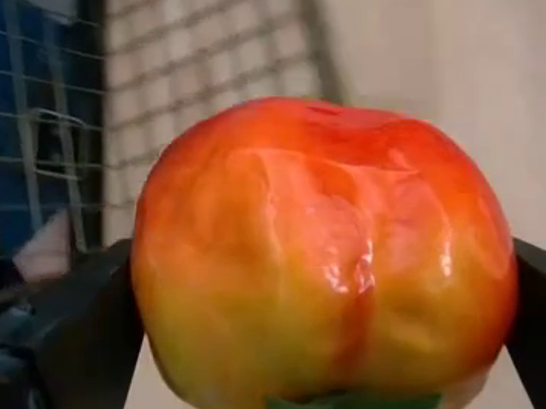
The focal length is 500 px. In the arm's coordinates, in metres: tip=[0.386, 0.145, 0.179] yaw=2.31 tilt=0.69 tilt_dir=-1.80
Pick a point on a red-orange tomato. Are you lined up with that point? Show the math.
Red-orange tomato: pixel (325, 259)
Where the gripper would land, going straight down: (328, 259)
Error right in the picture ~ 0.012 m
Error up in the picture ~ 0.000 m
Picture right, in the arm's axes = (cos(yaw), sin(yaw)) = (cos(2.31), sin(2.31)) = (-0.674, 0.739)
Picture up, in the arm's axes = (-sin(yaw), cos(yaw)) = (-0.739, -0.674)
Move = error right * picture right + error up * picture up = 0.012 * (-0.674, 0.739) + 0.000 * (-0.739, -0.674) = (-0.008, 0.009) m
New position = tip + move = (0.386, 0.145) + (-0.008, 0.009) = (0.378, 0.154) m
Length of the move = sqrt((-0.008)**2 + 0.009**2) = 0.012 m
Lined up (within 0.02 m)? 0.012 < 0.02, so yes
